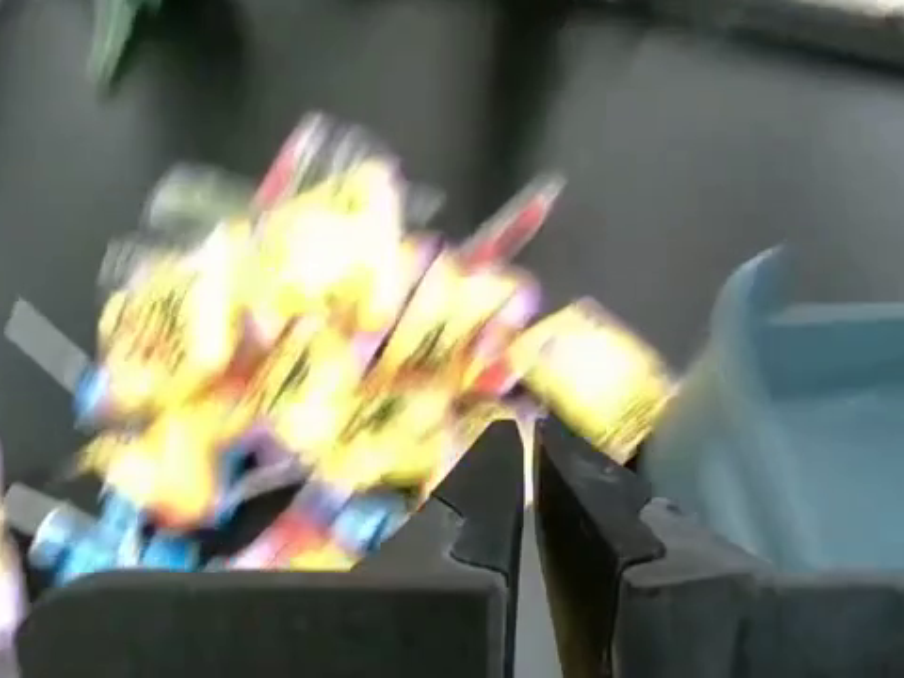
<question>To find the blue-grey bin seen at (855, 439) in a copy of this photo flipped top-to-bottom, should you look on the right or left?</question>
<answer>Right.</answer>
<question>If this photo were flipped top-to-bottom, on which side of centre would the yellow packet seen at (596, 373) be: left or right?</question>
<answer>Right.</answer>
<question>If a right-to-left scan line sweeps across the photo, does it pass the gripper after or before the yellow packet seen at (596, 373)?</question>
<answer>After.</answer>
